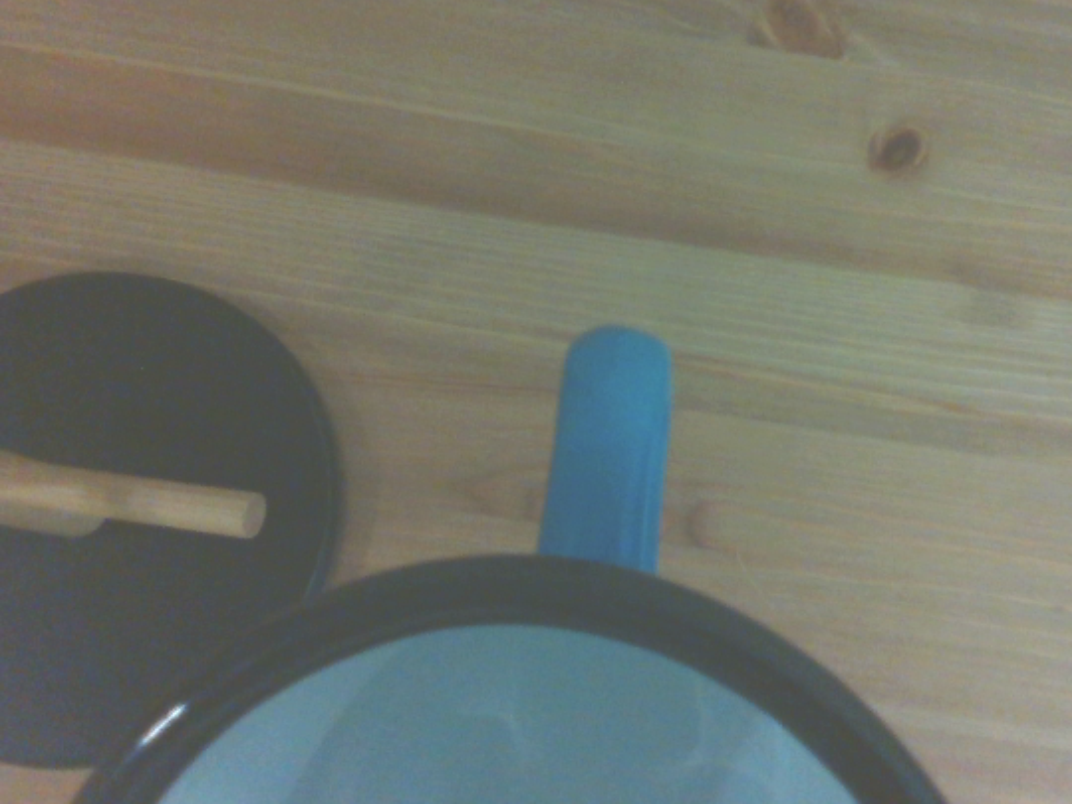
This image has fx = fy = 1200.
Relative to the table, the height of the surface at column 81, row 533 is 0.02m.
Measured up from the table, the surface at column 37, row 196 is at 0.00m.
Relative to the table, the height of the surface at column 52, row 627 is 0.02m.
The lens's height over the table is 0.40m.
